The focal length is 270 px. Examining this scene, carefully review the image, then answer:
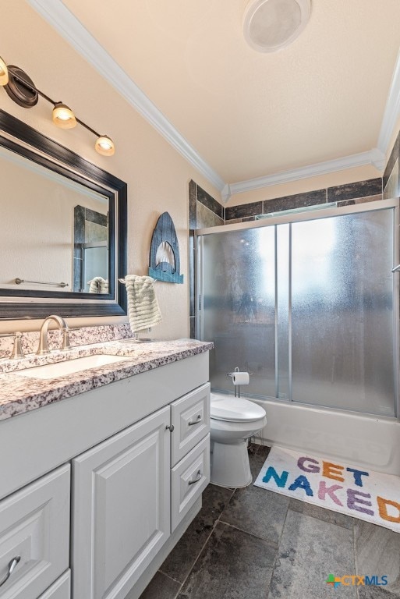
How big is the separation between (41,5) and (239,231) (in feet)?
5.75

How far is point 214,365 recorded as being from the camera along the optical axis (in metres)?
2.48

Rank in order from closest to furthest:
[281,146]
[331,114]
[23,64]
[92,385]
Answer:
1. [92,385]
2. [23,64]
3. [331,114]
4. [281,146]

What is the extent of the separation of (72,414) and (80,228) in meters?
0.97

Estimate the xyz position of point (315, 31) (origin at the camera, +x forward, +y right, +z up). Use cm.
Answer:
(134, 57, 132)

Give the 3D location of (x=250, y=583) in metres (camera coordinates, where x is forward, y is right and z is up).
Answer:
(1.08, 0.20, -1.13)

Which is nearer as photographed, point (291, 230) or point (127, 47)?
point (127, 47)

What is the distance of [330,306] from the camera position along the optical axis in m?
2.06

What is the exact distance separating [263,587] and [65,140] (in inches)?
82.3

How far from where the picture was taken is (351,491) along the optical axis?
1614 millimetres

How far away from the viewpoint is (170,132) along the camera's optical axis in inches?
80.0

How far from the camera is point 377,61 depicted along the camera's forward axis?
1495 millimetres

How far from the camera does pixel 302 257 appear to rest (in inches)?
85.4

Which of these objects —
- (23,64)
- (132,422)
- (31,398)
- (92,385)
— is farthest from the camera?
(23,64)

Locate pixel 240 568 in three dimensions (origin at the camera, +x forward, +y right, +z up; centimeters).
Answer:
(113, 17, -113)

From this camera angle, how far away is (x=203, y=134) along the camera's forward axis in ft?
6.93

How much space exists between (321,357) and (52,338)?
1838 mm

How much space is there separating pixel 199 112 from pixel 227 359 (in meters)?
1.93

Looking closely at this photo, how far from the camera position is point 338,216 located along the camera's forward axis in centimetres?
204

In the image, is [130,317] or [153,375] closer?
[153,375]

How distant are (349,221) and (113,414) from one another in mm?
2043

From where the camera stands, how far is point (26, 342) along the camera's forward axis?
1.08 meters

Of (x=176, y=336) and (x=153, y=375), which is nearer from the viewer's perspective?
(x=153, y=375)
